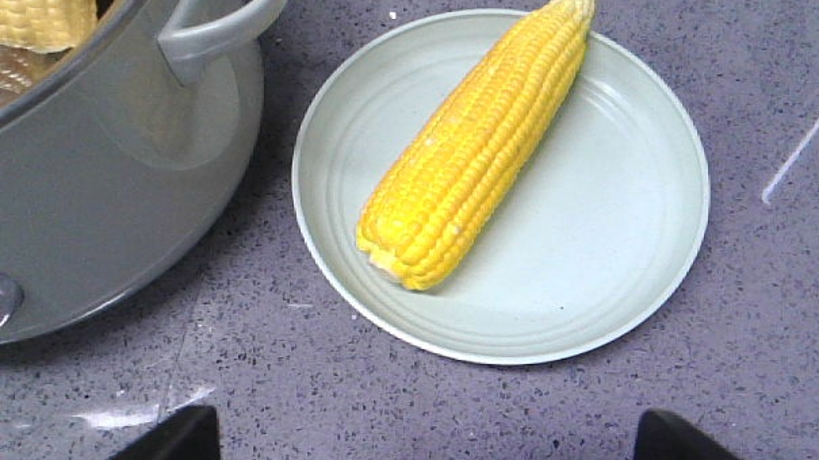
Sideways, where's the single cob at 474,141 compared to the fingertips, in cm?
Right by 2.0 cm.
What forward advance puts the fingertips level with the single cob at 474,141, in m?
Approx. 0.200 m.
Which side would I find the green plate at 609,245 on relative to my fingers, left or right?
Right.
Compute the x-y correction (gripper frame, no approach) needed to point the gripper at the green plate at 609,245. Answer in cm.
Right by 8.7 cm; down by 2.5 cm.
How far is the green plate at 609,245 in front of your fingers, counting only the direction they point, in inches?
Approx. 8.2 in.
